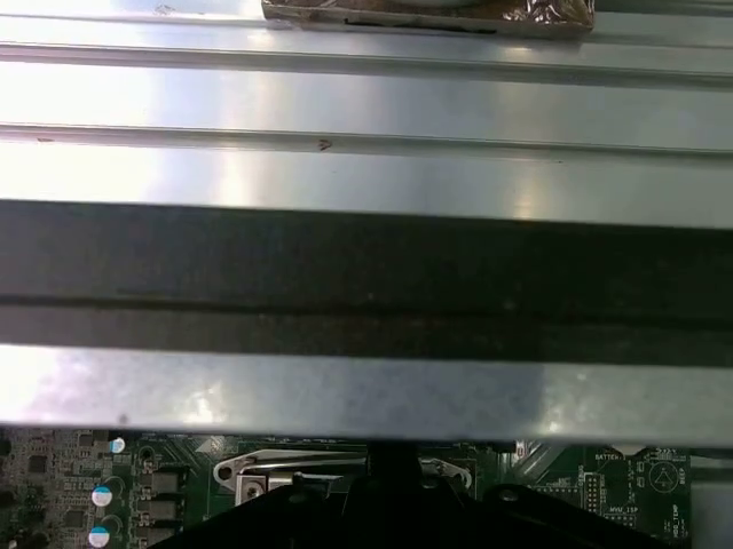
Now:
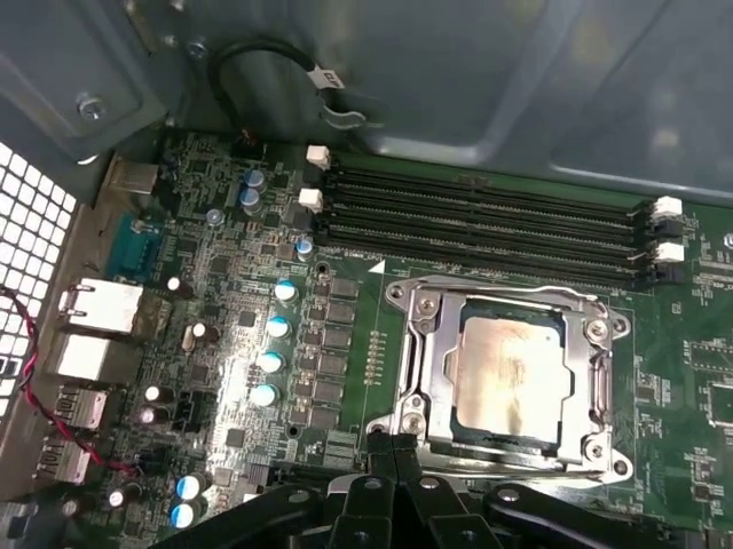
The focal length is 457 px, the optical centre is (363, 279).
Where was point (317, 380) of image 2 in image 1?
out of view
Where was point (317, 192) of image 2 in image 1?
hidden
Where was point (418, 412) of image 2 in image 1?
out of view
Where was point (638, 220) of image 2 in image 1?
hidden
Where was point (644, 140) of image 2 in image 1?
hidden
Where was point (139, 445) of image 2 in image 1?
out of view
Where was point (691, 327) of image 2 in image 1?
[536, 470]
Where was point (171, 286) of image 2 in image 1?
out of view
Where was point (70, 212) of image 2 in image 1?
out of view
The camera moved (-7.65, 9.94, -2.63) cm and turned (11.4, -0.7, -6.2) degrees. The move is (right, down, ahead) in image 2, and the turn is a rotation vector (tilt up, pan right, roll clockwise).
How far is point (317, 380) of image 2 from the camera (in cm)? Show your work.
Same point in image 1: out of view, so can't triangulate
Depth ~ 17.6 cm
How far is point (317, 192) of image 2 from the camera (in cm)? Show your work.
Same point in image 1: hidden, so can't triangulate
Depth ~ 18.0 cm
